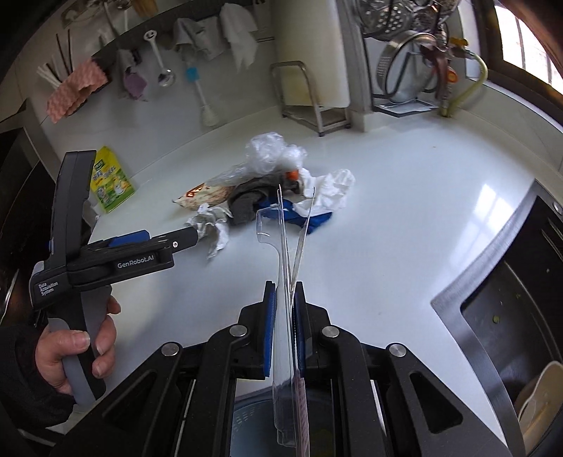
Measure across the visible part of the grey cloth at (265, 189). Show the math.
Real size ≈ 8.2 cm
Endpoints: (231, 212), (285, 177)
Size in the image = √((285 - 231)² + (212 - 177)²) = 64 px
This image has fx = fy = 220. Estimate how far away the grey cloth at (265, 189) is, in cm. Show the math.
Depth = focal length × real size / size in the image = 220 × 8.2 / 64 = 28.2 cm
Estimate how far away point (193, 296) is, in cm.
23.3
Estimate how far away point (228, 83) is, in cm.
44.5
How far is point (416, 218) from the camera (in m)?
0.224
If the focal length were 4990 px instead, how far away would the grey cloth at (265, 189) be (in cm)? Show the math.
Depth = focal length × real size / size in the image = 4990 × 8.2 / 64 = 639.3 cm
